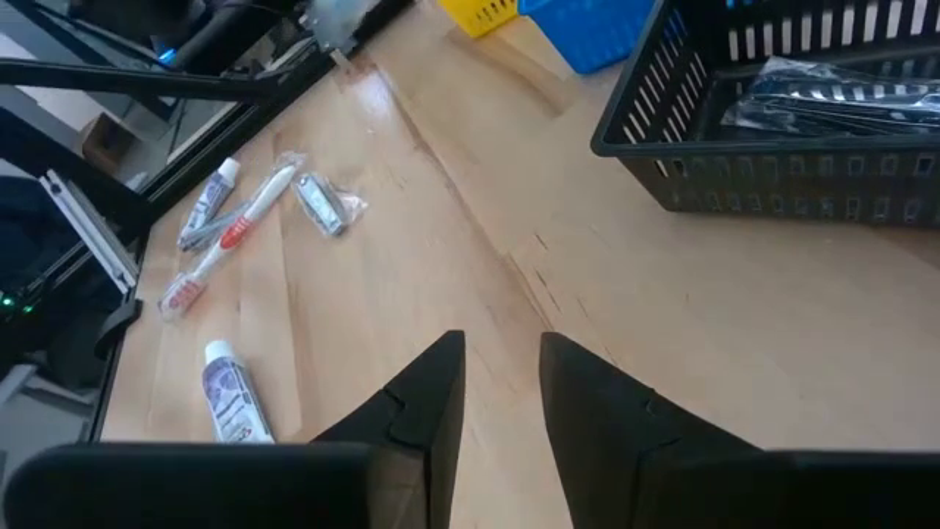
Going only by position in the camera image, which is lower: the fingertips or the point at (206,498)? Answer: The point at (206,498).
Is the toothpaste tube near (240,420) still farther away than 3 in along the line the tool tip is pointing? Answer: Yes.
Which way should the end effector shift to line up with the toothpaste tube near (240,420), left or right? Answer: left
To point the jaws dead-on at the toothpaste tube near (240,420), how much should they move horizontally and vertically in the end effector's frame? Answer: Left 5.4 in, down 4.6 in.
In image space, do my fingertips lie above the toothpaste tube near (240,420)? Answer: Yes.
